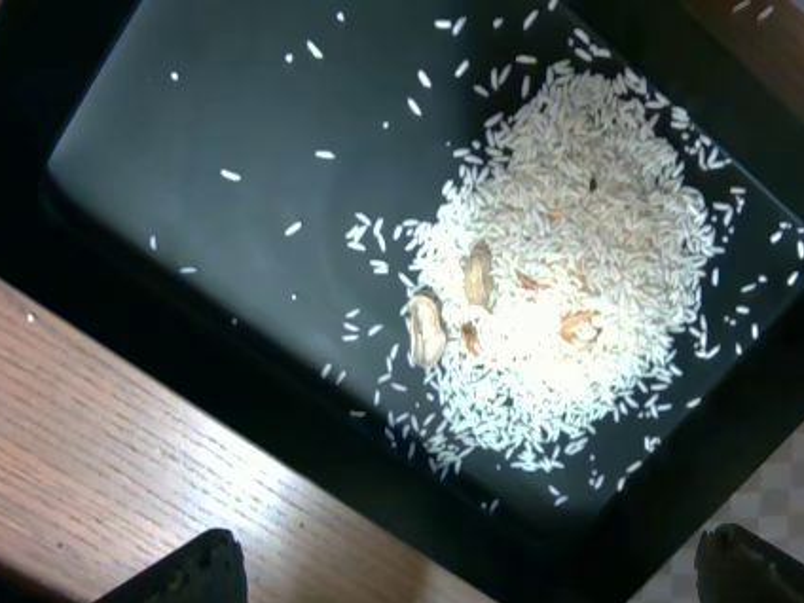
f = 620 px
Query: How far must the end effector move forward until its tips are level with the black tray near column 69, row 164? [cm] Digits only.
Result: 14.9
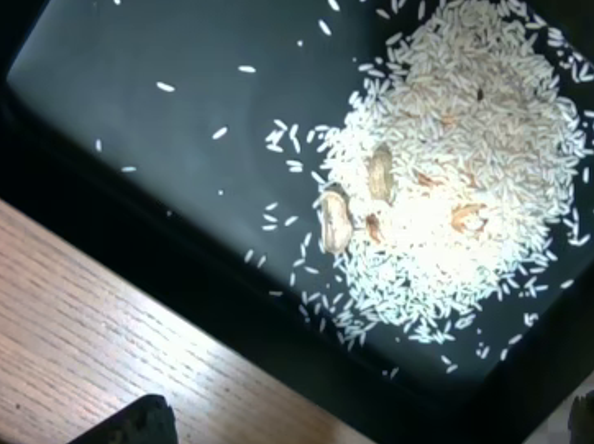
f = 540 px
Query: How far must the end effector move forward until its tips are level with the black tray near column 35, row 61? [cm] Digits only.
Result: 15.1
